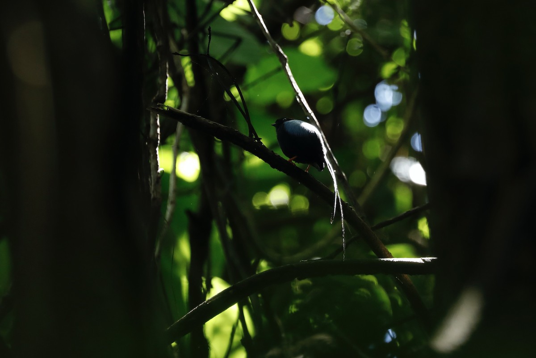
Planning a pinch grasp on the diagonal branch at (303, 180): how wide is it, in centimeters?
1.4
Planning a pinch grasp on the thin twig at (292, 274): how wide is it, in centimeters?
1.6
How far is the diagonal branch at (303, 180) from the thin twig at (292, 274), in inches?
6.4
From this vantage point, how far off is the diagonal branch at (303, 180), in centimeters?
97.0
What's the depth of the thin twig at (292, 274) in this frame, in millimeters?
853
